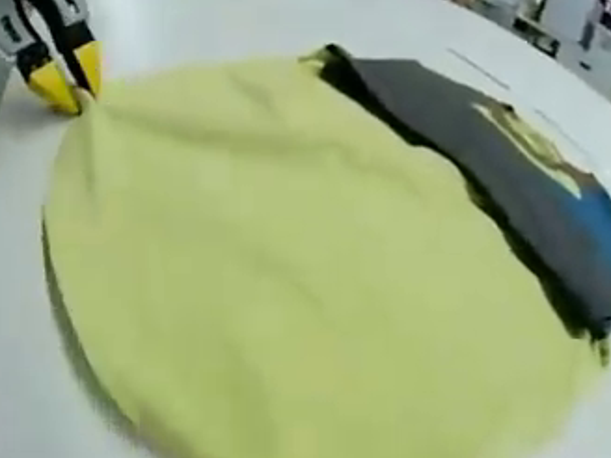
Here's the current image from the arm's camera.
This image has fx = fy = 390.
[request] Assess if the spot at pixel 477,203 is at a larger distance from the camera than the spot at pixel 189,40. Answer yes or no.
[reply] No
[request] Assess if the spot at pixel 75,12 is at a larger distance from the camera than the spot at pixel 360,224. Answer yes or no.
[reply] Yes
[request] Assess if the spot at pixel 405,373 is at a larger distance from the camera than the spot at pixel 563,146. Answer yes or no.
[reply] No
